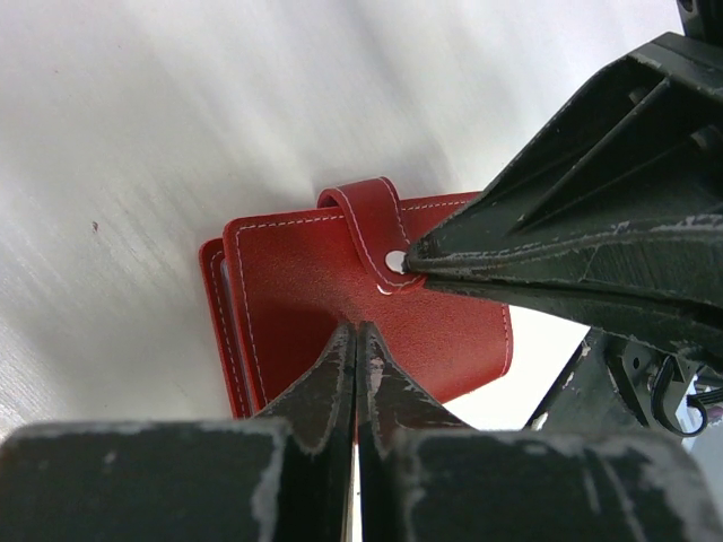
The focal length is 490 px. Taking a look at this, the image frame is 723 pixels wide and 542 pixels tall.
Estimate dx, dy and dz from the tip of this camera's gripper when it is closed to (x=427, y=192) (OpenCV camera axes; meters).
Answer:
(0.027, -0.050, 0.041)

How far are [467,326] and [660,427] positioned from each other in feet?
0.587

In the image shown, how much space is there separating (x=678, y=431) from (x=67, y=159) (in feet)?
1.091

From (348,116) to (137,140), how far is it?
7.0cm

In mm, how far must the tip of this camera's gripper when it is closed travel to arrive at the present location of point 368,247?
26

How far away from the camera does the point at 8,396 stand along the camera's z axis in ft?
0.384

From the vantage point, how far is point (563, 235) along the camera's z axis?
0.362ft

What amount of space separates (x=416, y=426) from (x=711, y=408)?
0.343 meters

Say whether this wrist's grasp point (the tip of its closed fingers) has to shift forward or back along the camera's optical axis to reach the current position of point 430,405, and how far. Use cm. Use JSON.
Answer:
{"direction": "back", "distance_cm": 6.5}

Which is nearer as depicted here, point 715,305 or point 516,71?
point 715,305

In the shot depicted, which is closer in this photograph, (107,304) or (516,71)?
(107,304)

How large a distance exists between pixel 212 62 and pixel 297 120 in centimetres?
3.0

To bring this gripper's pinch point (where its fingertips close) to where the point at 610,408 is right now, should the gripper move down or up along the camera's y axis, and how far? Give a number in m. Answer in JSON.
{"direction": "down", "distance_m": 0.054}

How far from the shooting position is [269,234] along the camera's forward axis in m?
0.139

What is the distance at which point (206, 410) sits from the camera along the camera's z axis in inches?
5.63

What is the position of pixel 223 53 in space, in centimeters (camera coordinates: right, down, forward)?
(-4.2, -6.5, 14.6)

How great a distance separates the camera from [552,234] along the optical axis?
0.114 meters

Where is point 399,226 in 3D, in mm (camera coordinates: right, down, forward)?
(12, -14, 158)

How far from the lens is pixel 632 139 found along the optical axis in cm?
10.9

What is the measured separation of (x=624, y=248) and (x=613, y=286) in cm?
1.4

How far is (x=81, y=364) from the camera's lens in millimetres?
126

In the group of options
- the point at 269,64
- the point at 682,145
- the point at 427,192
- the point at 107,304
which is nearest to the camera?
the point at 682,145

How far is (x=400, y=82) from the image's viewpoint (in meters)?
0.183

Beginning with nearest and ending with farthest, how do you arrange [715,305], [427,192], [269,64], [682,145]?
[715,305]
[682,145]
[269,64]
[427,192]

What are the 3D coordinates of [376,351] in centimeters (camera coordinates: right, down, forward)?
(0.4, 1.9, 11.5)

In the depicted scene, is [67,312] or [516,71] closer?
[67,312]

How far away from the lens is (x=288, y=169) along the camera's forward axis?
0.158 m
